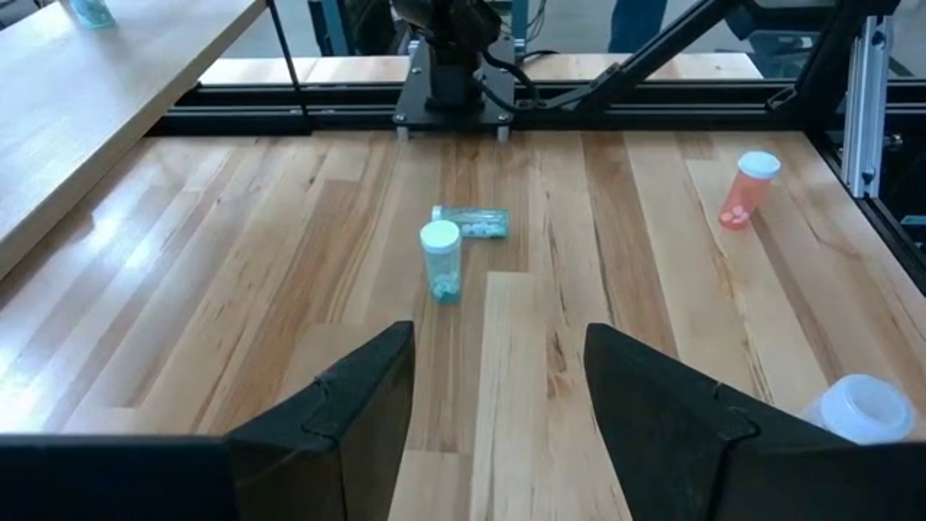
How far must I translate sideways so my jaws align with the pink-red bottle at pixel column 742, row 188? 0.21 meters to the right
sideways move needed to align with the pale cap at pixel column 440, row 233? 0.03 meters to the left
What depth would a depth sensor at the camera report for the pale cap at pixel column 440, row 233? about 0.32 meters
